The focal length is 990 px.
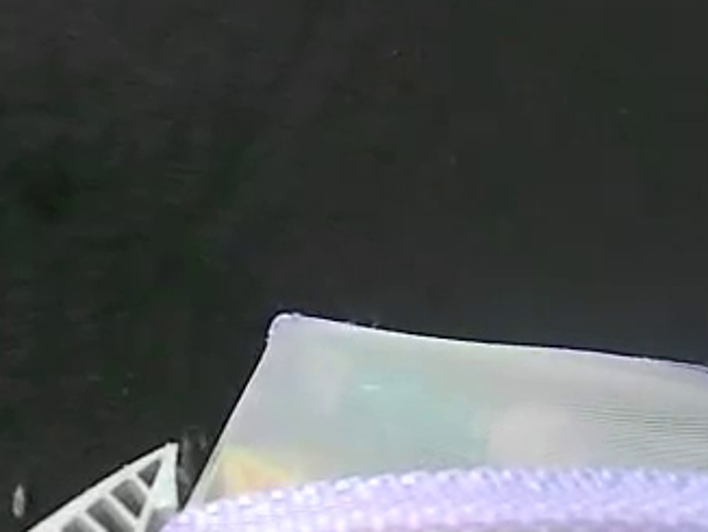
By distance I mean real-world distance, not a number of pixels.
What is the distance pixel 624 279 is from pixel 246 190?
12.6cm

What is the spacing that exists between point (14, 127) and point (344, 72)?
0.104 meters

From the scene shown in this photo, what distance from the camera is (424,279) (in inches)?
12.12

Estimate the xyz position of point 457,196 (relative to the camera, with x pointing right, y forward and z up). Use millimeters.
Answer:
(33, 319, 22)

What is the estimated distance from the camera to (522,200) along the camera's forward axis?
12.79 inches

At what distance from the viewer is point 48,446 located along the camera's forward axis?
26.2 centimetres

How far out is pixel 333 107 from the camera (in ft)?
1.038

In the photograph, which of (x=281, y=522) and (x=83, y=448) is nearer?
(x=281, y=522)

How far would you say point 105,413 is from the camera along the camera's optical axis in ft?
0.882

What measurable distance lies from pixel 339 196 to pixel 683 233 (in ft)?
0.386

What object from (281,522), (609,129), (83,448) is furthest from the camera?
(609,129)

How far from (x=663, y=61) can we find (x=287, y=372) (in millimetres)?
178

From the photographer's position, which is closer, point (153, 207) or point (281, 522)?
point (281, 522)

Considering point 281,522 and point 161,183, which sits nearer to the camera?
point 281,522

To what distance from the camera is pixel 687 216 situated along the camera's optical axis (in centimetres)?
33.9

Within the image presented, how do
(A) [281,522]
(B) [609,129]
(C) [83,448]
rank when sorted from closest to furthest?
(A) [281,522], (C) [83,448], (B) [609,129]

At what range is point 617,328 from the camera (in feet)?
1.050

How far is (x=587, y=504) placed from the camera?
10.9cm

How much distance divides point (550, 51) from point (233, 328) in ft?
0.487

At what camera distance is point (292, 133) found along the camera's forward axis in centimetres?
31.0

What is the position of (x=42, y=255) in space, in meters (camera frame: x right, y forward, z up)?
(-0.089, 0.277, 0.003)

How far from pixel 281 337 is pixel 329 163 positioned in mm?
59

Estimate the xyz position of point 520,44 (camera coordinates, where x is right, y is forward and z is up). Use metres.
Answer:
(0.056, 0.342, 0.075)
